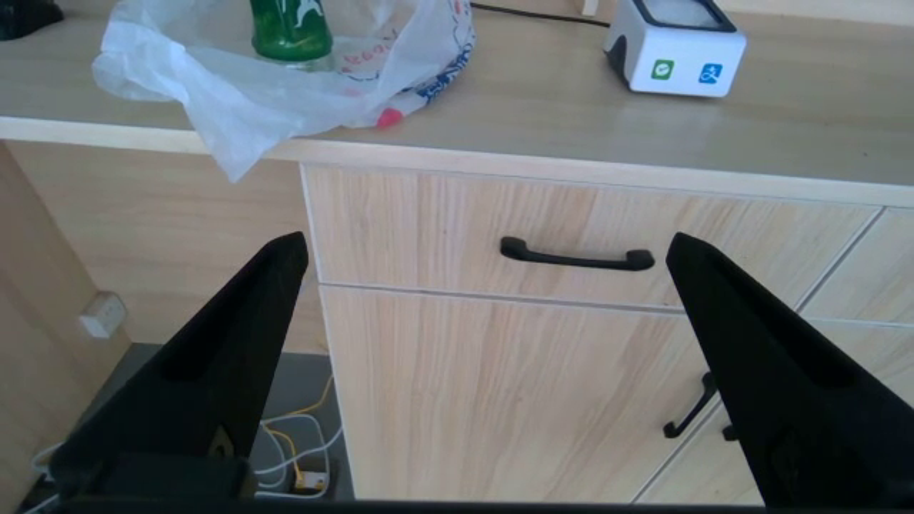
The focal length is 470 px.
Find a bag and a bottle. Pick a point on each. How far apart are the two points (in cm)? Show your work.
Bag: pixel (179, 56), depth ≈ 26.4 cm
Bottle: pixel (293, 37), depth ≈ 38.0 cm
Offset across the image ≈ 7.1 cm
Depth offset = 38.0 − 26.4 = 11.6 cm
Total distance = √(offset across the image² + depth offset²) = √(7.1² + 11.6²) = 13.6 cm
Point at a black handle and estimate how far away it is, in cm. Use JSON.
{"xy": [639, 259], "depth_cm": 38.7}
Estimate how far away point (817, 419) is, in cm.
7.7
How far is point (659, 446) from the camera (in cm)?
61.9
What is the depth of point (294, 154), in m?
0.330
